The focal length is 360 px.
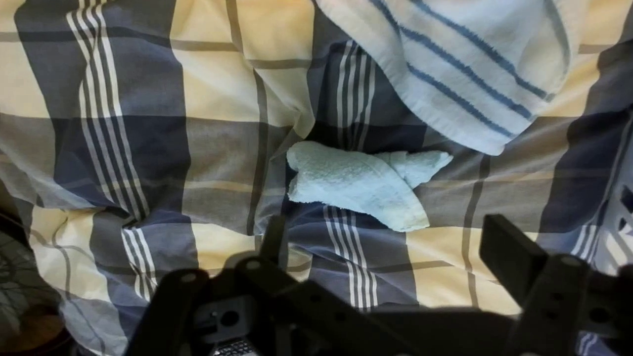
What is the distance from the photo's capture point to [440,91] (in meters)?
0.328

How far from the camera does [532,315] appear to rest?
8.4cm

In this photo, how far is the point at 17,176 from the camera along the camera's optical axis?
44.2 cm

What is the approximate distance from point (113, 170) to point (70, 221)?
13.6 centimetres

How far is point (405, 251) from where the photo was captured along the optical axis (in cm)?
44.0

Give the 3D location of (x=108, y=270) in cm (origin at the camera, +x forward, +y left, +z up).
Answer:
(48.9, 28.2, -12.2)

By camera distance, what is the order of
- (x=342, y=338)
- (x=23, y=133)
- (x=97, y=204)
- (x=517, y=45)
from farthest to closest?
1. (x=97, y=204)
2. (x=23, y=133)
3. (x=517, y=45)
4. (x=342, y=338)

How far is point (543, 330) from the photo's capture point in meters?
0.077

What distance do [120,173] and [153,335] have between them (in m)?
0.367

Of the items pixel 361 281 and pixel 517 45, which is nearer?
pixel 517 45

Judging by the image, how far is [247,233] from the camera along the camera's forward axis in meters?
0.437

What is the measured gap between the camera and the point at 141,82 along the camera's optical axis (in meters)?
0.349

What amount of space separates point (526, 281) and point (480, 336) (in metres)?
0.056

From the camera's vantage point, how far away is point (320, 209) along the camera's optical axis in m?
0.417

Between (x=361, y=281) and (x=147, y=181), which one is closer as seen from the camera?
(x=147, y=181)

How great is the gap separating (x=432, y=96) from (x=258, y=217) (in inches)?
8.94

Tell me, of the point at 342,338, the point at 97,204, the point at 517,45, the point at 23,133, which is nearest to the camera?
the point at 342,338

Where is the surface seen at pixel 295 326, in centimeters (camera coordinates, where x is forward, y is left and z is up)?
(9.1, 0.6, -3.7)

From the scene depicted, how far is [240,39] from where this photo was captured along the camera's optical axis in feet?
1.074

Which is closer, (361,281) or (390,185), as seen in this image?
(390,185)

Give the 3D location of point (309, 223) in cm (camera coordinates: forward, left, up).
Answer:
(42.6, 1.0, -5.1)

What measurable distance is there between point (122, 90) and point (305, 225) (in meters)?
0.236

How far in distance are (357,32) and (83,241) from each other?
1.437 ft
